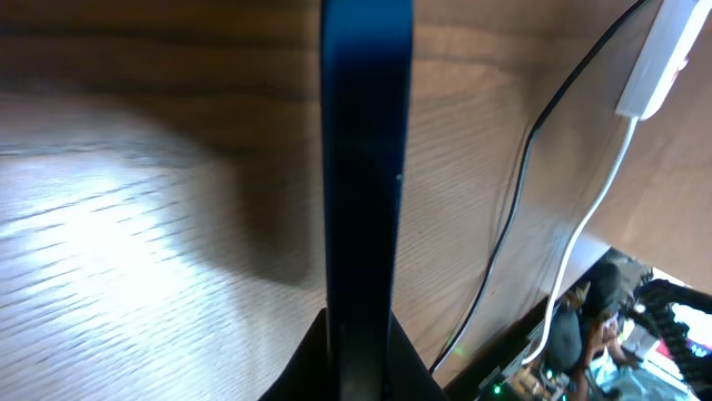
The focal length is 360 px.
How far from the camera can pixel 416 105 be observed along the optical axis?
0.17 m

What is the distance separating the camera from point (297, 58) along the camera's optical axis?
0.391ft

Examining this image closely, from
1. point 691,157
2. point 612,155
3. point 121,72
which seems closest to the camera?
point 121,72

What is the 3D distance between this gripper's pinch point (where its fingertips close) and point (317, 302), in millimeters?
98

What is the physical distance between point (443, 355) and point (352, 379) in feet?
1.10

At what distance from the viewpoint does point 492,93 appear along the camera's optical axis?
205mm

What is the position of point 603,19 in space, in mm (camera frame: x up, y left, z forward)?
(128, -173, 252)

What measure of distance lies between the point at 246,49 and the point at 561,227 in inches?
17.21

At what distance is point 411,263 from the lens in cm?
23.5

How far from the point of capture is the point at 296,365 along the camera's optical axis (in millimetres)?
64

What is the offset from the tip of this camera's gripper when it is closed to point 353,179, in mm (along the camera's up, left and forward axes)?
(37, 0, -44)

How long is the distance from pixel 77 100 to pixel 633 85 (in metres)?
0.42

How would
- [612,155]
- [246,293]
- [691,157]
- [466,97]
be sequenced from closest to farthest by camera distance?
[246,293] → [466,97] → [612,155] → [691,157]

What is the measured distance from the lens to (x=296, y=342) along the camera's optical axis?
19.4 centimetres

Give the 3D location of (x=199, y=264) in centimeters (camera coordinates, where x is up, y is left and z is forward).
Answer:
(-2.3, 5.8, 13.2)

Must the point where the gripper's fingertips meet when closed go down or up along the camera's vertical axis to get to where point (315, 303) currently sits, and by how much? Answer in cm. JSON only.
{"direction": "down", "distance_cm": 2.0}

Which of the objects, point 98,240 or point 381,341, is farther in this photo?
point 98,240

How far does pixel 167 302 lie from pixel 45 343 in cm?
3.4

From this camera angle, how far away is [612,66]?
0.992 feet

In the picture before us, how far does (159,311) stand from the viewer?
0.13 metres

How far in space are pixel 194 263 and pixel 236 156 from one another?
1.68 inches

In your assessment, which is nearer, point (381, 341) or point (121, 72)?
point (381, 341)

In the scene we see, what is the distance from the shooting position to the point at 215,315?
0.486ft

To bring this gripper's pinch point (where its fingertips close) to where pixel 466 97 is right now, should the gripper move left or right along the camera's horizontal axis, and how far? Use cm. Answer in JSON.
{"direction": "right", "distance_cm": 5.8}

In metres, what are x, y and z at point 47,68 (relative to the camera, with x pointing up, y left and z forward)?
(0.030, 0.071, 0.081)

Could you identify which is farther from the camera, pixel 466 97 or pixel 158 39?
pixel 466 97

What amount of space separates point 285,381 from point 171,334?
0.10m
